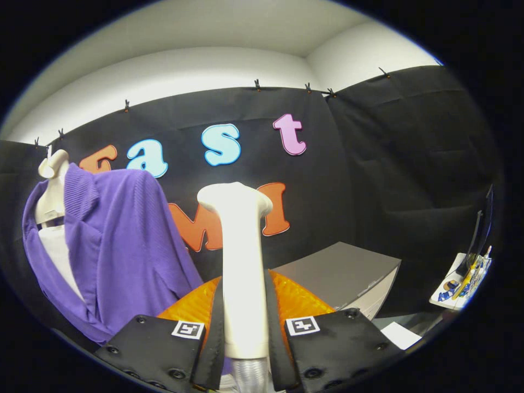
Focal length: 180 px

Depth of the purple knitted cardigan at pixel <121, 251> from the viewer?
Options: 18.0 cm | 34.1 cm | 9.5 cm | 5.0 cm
18.0 cm
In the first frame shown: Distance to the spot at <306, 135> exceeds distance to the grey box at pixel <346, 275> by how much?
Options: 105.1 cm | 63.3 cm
63.3 cm
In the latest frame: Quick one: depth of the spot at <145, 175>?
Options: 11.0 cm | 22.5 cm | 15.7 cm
22.5 cm
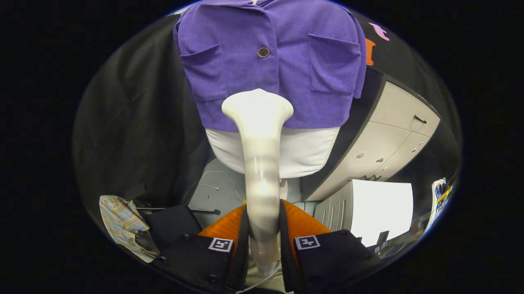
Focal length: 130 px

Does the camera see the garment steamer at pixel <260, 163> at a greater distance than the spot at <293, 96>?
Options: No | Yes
No
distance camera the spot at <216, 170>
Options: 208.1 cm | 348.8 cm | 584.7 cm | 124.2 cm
124.2 cm
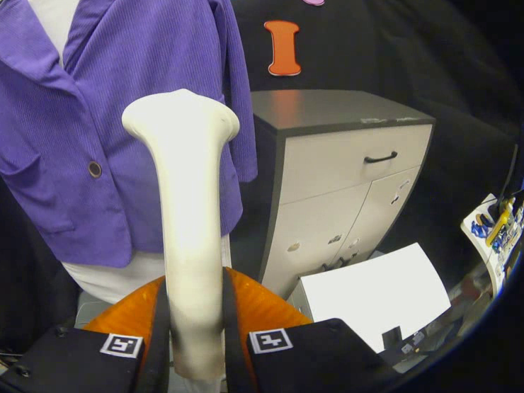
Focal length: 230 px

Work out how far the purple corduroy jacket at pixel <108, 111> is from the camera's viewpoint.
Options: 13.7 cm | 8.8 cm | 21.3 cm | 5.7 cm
21.3 cm
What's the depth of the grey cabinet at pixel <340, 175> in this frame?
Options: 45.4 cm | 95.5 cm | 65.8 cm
45.4 cm
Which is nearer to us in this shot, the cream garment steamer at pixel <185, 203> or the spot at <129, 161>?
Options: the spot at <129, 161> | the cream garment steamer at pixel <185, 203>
the cream garment steamer at pixel <185, 203>
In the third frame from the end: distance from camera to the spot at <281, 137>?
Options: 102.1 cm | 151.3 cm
102.1 cm
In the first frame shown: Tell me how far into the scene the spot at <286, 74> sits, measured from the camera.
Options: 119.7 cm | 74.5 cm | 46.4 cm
119.7 cm
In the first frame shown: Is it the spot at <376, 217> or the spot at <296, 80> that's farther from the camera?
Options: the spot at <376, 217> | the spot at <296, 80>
the spot at <296, 80>
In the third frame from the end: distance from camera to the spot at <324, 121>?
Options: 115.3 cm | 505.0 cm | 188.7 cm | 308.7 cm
115.3 cm
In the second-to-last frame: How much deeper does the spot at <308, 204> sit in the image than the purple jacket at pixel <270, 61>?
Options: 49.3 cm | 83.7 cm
83.7 cm
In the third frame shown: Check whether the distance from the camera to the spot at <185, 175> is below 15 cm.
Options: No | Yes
Yes
